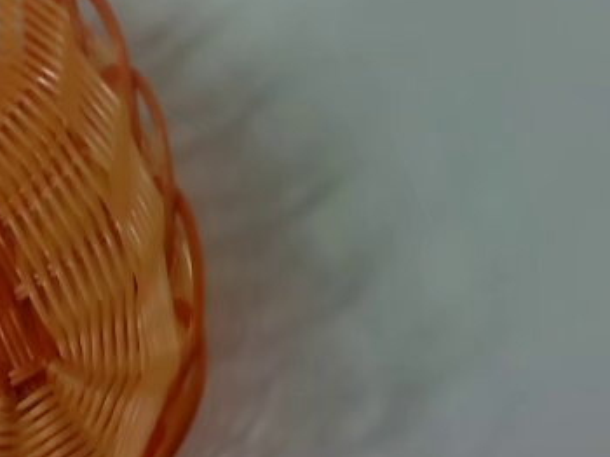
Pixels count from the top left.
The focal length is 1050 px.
Operator: Determine whether the spot at pixel (77, 54) is located at a distance greater than 35 centimeters from the camera. True or false?
Robot: false
Operator: How far does the spot at pixel (13, 416) sit from the spot at pixel (555, 438)? I need it in centimeters.
Robot: approx 12.1 centimeters
Operator: Where along the depth axis is the spot at pixel (271, 433), counting from the camera? I need it in centimeters.
Robot: The camera is 23.9 centimeters from the spot at pixel (271, 433).
Operator: Let me know whether the spot at pixel (555, 438) is farther from the camera than 10 centimeters. True or false?
Robot: true
Operator: What distance separates the spot at pixel (131, 243) from the camera? I need it in centimeters.
Robot: 24.6 centimeters, roughly.
Operator: Does the spot at pixel (13, 416) sit beyond the 10 centimeters mark from the camera? True or false?
Robot: true
Operator: Could you tell me how far apart the spot at pixel (271, 433) and the spot at pixel (584, 204) really are? I need it in centimeters.
Robot: Close to 8.9 centimeters.
